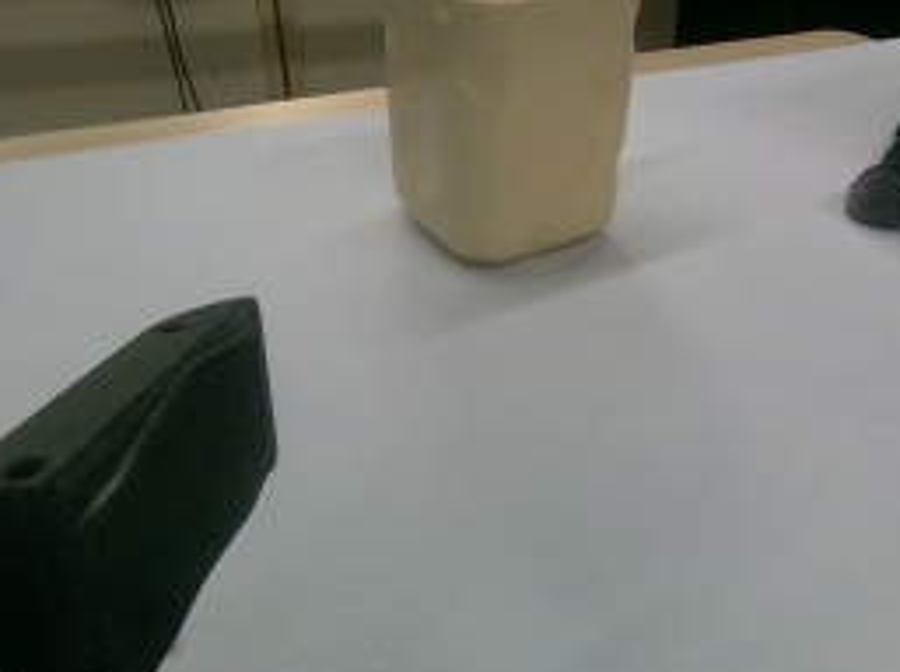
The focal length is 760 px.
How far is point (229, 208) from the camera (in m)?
0.346
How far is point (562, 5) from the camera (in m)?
0.264
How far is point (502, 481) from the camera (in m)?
0.220
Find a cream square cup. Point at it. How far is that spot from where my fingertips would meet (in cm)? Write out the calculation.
Where the fingertips would meet: at (612, 326), depth ≈ 11.4 cm
Cream square cup: at (509, 103), depth ≈ 27.1 cm
Forward = object depth − fingertip depth = 27.1 − 11.4 = 15.7 cm
Right of the fingertips ≈ -2.3 cm
Down from the fingertips ≈ -6.9 cm
Straight-line distance = √(forward² + right² + down²) = √(15.7² + (-2.3)² + (-6.9)²) = 17.3 cm
